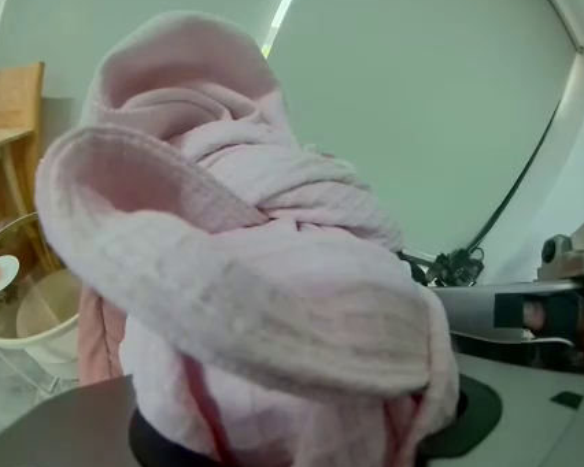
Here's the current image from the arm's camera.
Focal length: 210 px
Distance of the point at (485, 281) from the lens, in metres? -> 1.122 m or so.
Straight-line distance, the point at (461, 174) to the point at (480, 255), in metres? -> Best guess: 0.692 m.
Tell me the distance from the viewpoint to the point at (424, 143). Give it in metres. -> Close to 0.888 m.
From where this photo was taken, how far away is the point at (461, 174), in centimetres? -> Maybe 97.9 cm.
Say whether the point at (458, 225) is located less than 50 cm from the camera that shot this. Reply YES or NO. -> NO
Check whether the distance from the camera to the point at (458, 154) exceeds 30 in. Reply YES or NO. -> YES
